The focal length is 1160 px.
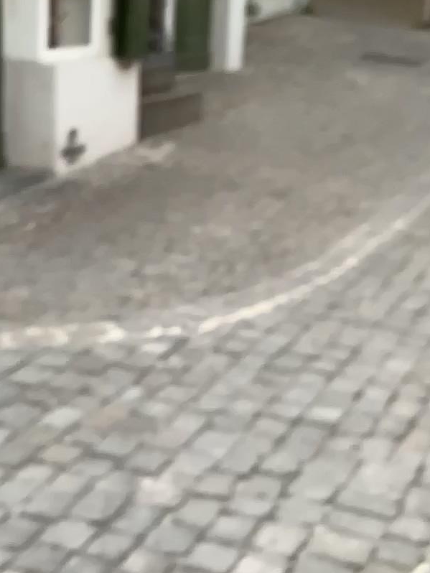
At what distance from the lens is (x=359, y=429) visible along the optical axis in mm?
3639

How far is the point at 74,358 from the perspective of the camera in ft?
13.3

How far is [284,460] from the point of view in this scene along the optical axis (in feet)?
11.1

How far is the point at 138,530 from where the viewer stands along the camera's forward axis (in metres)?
2.95

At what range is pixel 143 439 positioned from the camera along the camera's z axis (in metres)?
3.47
